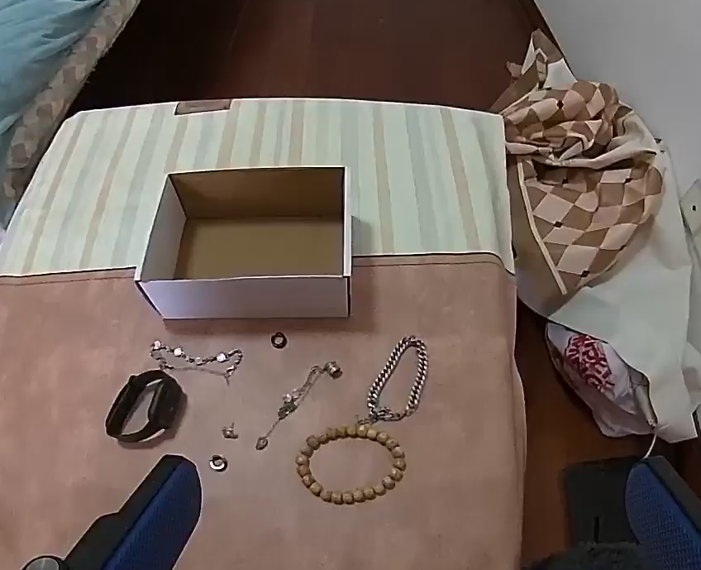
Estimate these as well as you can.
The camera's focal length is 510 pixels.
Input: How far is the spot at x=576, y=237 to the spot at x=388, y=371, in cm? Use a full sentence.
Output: The straight-line distance between the spot at x=576, y=237 and the spot at x=388, y=371 is 55 cm.
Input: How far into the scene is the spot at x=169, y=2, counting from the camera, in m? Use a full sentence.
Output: Seen from the camera, the spot at x=169, y=2 lies at a depth of 1.63 m.
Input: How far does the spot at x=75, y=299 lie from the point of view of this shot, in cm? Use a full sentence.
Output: In this image, the depth of the spot at x=75, y=299 is roughly 48 cm.
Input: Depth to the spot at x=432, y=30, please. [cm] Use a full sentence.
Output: In camera coordinates, the spot at x=432, y=30 has a depth of 149 cm.
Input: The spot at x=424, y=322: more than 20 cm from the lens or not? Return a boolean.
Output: True
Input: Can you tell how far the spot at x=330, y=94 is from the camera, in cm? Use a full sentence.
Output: The depth of the spot at x=330, y=94 is 131 cm.
